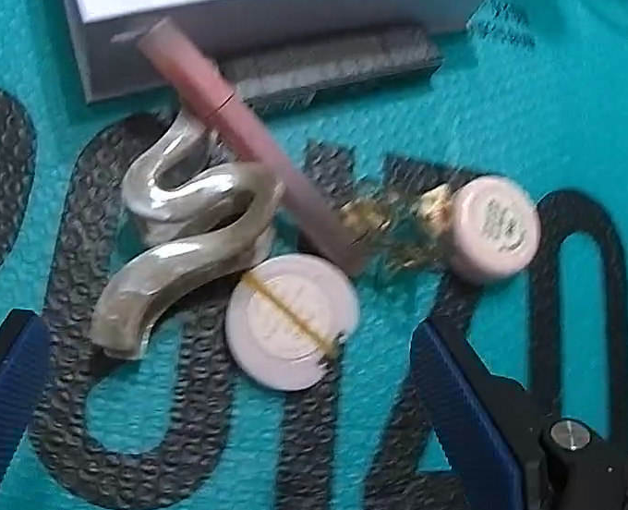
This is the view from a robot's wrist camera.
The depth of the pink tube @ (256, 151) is eight inches.
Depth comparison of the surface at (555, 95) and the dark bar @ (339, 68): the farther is the surface at (555, 95).
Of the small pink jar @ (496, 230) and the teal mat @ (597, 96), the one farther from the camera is the teal mat.
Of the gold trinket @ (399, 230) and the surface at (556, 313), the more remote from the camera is the surface at (556, 313).
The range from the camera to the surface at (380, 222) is nine inches.
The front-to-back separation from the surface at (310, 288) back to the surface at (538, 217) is two inches.
